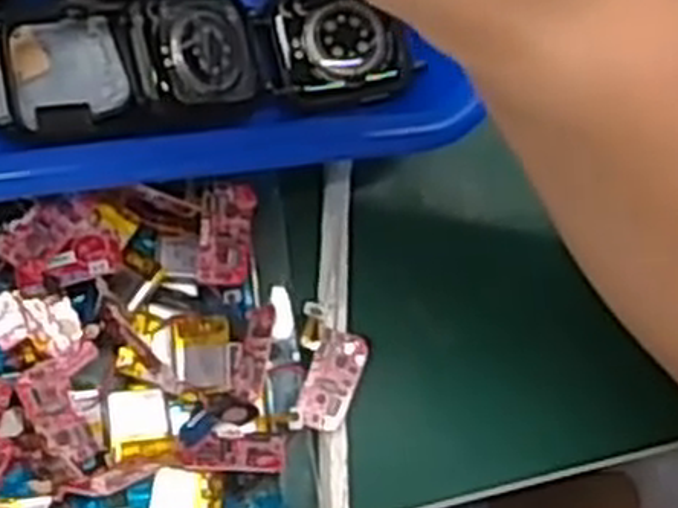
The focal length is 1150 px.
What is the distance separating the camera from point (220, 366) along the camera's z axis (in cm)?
32.4

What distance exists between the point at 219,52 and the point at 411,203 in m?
0.085

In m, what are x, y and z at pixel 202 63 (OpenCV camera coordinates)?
(-0.038, -0.052, 0.316)

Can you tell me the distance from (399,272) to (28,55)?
134 mm

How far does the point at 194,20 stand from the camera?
0.315 m

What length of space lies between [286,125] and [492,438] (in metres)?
0.117

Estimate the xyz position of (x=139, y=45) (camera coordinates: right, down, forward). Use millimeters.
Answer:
(-54, -56, 308)

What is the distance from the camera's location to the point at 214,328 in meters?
0.322

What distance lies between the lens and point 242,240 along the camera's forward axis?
0.327 meters

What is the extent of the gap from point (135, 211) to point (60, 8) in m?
0.058

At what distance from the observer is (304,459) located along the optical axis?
0.332m

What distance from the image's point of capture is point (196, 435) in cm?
31.5

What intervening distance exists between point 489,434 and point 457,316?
0.038 meters

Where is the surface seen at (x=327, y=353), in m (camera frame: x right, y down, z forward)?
(-0.004, 0.029, 0.338)

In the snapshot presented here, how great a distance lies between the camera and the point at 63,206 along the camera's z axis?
0.309 metres

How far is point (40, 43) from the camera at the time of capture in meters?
0.314

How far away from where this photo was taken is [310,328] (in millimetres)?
340
